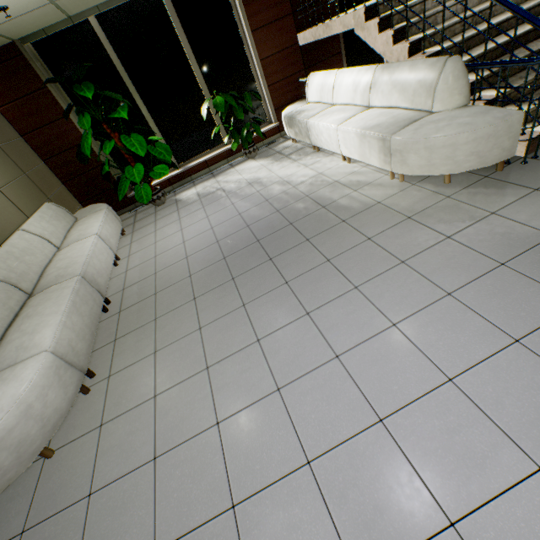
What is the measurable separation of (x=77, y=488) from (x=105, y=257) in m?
2.97

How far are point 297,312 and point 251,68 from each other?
613 centimetres

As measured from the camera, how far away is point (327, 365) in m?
2.00

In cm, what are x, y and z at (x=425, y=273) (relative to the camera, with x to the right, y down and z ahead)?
(133, 3, 231)

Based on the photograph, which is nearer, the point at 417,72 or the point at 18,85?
the point at 417,72

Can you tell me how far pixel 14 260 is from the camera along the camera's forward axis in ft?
11.0

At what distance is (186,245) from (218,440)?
2.99 meters

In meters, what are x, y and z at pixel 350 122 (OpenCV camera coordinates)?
(1.18, -2.16, 3.96)

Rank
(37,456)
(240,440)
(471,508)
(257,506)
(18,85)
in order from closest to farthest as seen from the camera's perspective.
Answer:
(471,508)
(257,506)
(240,440)
(37,456)
(18,85)

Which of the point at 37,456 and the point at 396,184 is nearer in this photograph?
the point at 37,456

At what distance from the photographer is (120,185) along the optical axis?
5355mm

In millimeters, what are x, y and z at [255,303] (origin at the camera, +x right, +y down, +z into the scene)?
(-150, 339, 2748)

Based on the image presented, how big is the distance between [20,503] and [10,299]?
196 centimetres

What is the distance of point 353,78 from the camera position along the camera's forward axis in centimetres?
432

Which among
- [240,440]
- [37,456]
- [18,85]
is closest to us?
[240,440]

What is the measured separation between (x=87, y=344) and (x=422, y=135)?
4.17 metres

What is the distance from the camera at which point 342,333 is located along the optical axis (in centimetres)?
215

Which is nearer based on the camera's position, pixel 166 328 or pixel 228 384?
pixel 228 384

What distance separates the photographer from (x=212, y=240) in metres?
4.05

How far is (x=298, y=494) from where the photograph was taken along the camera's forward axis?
59.5 inches

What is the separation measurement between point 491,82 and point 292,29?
14.3 feet

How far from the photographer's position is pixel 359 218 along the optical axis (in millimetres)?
3203

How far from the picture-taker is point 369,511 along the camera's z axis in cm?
137
